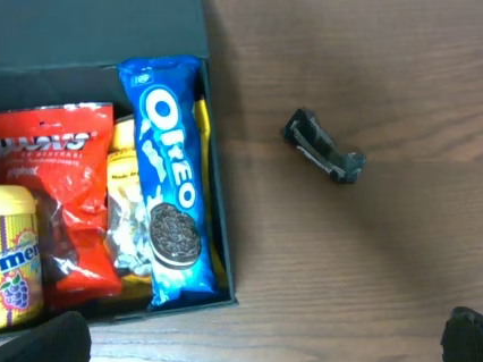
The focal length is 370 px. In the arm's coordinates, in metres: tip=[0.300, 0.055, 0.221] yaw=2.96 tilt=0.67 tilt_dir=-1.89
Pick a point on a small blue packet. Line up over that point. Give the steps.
Small blue packet: pixel (157, 78)
Spot straight below the gripper: (238, 309)
Gap right in the image ≈ -0.060 m
Gap up in the image ≈ 0.156 m
Image right, in the arm's axes = (cos(yaw), sin(yaw)) = (cos(2.96), sin(2.96)) = (-0.984, 0.181)
Image up, in the arm's axes = (-sin(yaw), cos(yaw)) = (-0.181, -0.984)
Move = gap right · image right + gap up · image up = -0.060 · (-0.984, 0.181) + 0.156 · (-0.181, -0.984) = (0.031, -0.164) m
Target = tip + move = (0.300, 0.055) + (0.031, -0.164) = (0.331, -0.109) m
Length of the move = √(0.031² + (-0.164)²) = 0.167 m
Lined up before moving (within 0.02 m)? 0.167 ≥ 0.02, so no
